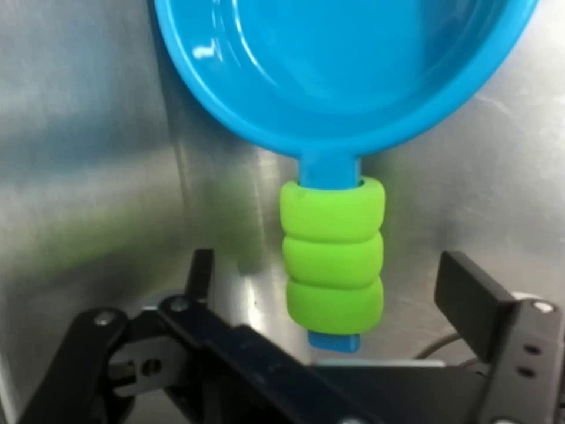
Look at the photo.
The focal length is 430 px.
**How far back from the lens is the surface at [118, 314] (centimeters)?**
Looks like 10.8 centimeters.

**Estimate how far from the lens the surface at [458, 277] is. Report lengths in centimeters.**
Its depth is about 15.4 centimeters.

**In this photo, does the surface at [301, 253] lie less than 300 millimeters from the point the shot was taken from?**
Yes.

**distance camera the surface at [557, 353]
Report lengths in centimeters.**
Around 9.5 centimeters.

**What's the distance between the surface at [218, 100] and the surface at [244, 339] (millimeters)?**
Just about 90 millimeters.

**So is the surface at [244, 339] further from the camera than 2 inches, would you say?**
Yes.

